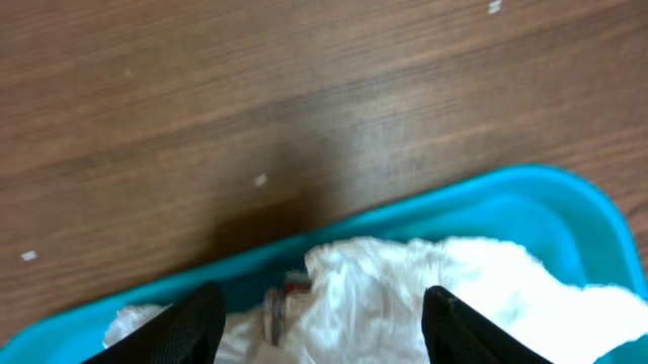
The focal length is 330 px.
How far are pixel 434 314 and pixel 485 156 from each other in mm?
100

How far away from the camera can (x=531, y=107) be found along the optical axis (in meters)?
0.16

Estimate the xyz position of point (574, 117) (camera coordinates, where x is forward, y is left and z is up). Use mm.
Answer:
(159, -122, 32)

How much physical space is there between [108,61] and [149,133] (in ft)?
0.13

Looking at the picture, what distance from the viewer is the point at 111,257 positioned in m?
0.16

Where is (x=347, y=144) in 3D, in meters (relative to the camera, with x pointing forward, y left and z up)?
(0.160, -0.011, 0.019)

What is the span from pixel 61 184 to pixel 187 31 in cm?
9.8

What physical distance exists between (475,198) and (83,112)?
0.20 m

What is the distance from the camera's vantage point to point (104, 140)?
161 mm

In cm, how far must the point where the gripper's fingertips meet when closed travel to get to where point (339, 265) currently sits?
2.9

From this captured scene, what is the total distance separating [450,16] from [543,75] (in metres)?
0.05

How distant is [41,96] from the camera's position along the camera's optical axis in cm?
16.0

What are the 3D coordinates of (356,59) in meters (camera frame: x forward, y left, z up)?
(0.159, -0.015, 0.060)

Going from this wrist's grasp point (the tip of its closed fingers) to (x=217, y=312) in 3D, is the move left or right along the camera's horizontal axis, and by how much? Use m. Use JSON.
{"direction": "left", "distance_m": 0.029}

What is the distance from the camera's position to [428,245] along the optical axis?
130 mm

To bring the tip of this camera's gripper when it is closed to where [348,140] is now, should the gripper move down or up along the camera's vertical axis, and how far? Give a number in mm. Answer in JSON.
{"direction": "up", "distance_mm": 55}

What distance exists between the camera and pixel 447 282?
0.393 feet

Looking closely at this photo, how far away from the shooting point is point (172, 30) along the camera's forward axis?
0.16 metres

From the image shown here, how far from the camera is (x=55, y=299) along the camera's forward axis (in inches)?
6.36

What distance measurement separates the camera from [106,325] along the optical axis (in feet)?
0.51

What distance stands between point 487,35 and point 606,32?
59 mm

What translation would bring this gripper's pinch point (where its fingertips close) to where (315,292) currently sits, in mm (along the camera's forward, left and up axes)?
(26, 3, -7)
